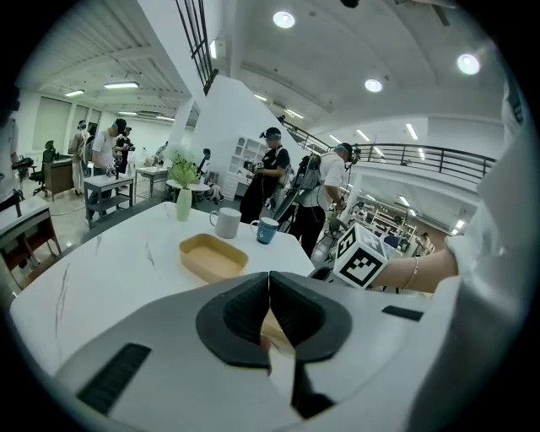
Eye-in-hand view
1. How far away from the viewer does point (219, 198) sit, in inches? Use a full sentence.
The range from the camera to point (219, 198) is 126.4 in.
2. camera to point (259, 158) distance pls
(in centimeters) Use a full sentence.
Point (259, 158) appears at a camera distance of 368.0 cm.
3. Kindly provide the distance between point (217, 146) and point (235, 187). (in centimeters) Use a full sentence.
The distance of point (217, 146) from point (235, 187) is about 131.8 cm.
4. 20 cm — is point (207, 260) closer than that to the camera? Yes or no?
no
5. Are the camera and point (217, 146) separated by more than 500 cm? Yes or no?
no
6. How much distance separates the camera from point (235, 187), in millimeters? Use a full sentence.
The estimated depth of point (235, 187) from the camera is 3598 mm.
